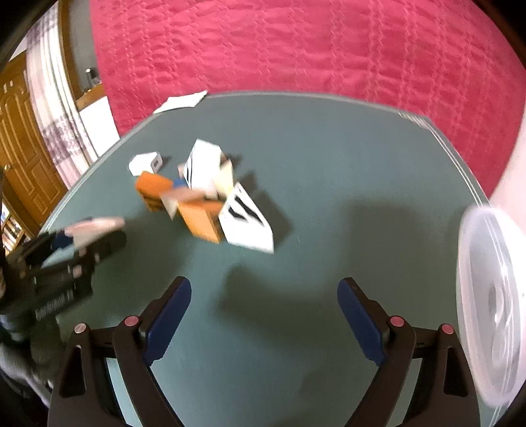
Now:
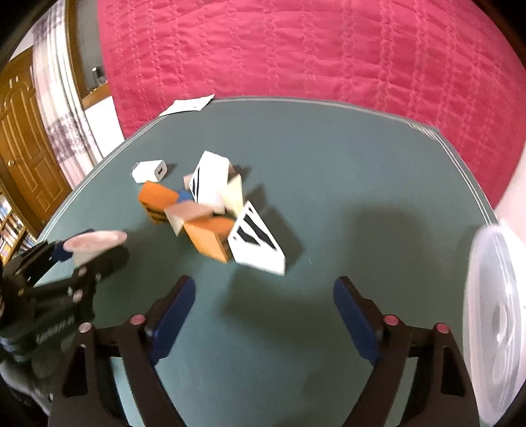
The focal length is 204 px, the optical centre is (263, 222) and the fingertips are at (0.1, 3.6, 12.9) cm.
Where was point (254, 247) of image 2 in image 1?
[244, 224]
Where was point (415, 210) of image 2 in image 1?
[407, 197]
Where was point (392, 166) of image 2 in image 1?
[381, 153]
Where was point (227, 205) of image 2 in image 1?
[219, 190]
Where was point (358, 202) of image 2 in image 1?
[349, 188]
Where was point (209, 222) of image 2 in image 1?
[202, 204]
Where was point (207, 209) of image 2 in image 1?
[200, 192]
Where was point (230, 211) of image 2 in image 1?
[222, 195]
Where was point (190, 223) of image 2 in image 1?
[184, 204]
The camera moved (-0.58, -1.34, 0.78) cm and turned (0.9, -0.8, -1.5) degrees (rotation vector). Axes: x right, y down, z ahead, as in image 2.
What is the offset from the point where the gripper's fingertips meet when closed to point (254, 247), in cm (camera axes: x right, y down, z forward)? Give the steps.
Match in image 1: (244, 224)
Lens distortion: small
With the camera's turn undone = (244, 224) rotated by (-0.9, 0.8, 1.5) degrees = (247, 227)
Shift in y = 227 - 247 = -20 px
Pixels from centre = 227 - 222 = 5 px
Depth = (focal length * move down - pixels from centre * move ahead) / shift = (204 * (-1.34) - 5 * 0.78) / (-20) = (-273.36 - 3.9) / (-20) = -277.26 / (-20) = 13.9 cm
Right of the camera = (x - centre x) * depth / focal length = (254 - 263) * 13.9 / 204 = -0.6 cm
Down from the camera = (y - centre y) * depth / focal length = (247 - 222) * 13.9 / 204 = 1.7 cm
From the fingertips = (right, down, depth) - fingertips = (-0.6, 1.7, 13.9) - (0.1, 3.6, 12.9) = (-0.7, -1.9, 1.0) cm
Between the fingers? maybe
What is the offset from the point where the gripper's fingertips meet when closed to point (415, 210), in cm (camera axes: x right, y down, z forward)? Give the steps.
Match in image 1: (407, 197)
Lens distortion: too large to triangulate
Estimated depth ≈ 18.4 cm
Right of the camera ≈ 17.2 cm
Down from the camera ≈ -1.3 cm
From the fingertips = (right, down, depth) - fingertips = (17.2, -1.3, 18.4) - (0.1, 3.6, 12.9) = (17.1, -4.9, 5.5) cm
Between the fingers? no
